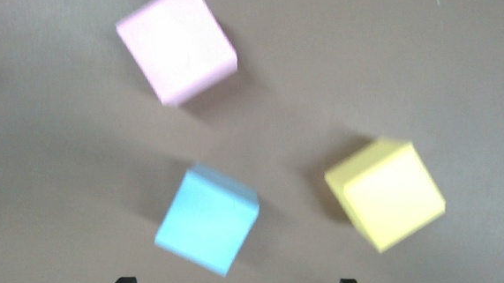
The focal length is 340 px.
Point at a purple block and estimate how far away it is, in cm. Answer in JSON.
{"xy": [177, 43], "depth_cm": 23.7}
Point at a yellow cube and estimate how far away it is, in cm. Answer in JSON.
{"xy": [383, 186], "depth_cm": 25.8}
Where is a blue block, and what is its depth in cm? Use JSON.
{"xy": [213, 213], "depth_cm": 25.3}
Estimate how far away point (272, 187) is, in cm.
31.7
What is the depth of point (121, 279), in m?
0.145
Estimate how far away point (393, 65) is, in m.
0.306
